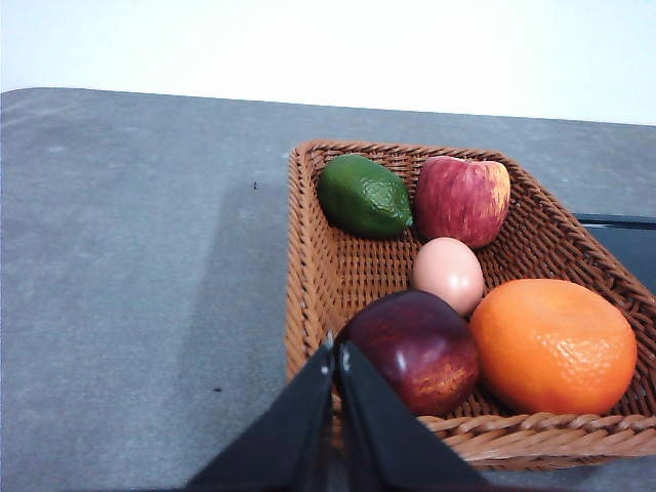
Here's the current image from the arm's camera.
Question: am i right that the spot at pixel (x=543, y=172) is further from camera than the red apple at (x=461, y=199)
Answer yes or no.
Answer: yes

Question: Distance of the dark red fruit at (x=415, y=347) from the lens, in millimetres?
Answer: The depth is 199 millimetres.

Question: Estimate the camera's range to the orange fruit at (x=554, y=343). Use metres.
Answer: The orange fruit at (x=554, y=343) sits about 0.210 metres away.

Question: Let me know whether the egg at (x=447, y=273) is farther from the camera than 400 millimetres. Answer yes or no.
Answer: no

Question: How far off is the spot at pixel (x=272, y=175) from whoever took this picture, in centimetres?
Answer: Estimated at 48.3 centimetres.

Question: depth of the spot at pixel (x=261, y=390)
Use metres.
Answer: I'd estimate 0.256 metres.

